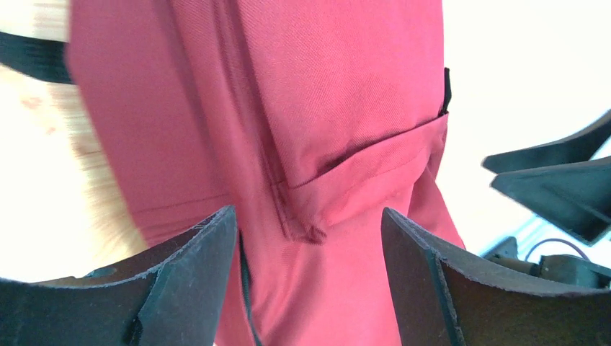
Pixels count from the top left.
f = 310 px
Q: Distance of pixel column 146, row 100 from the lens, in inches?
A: 6.6 inches
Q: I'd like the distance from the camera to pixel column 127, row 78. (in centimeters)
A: 16.5 centimeters
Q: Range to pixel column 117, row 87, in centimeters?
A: 16.6 centimeters
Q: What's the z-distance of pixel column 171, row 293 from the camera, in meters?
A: 0.078 meters
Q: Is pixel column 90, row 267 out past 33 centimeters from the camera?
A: no
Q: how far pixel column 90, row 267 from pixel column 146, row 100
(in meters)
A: 0.123 meters
